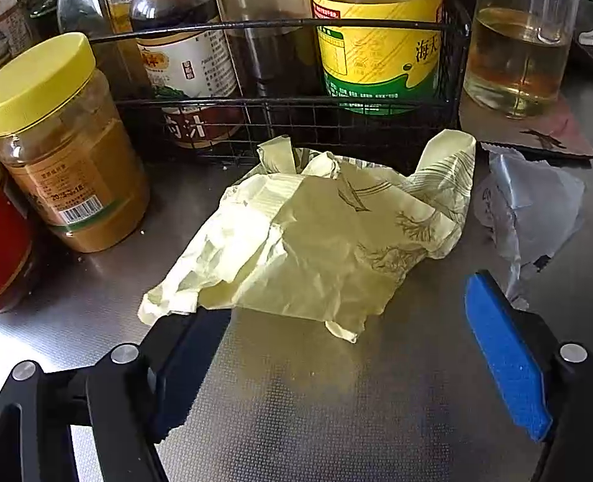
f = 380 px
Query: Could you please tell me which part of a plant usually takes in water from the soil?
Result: The roots.
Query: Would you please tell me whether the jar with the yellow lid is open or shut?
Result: The jar is shut, with its yellow lid on.
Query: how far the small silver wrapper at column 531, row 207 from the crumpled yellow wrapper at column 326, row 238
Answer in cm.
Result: around 9.4 cm
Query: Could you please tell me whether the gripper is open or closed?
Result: It is open.
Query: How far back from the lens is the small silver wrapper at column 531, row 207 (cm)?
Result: around 14.4 cm
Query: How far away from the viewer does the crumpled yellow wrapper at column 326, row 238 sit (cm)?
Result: around 12.9 cm
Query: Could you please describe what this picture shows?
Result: A gripper with blue pads reaches toward a crumpled pale yellow wrapper on a metallic surface, with jars, bottles in a black wire rack and a silvery wrapper around it.
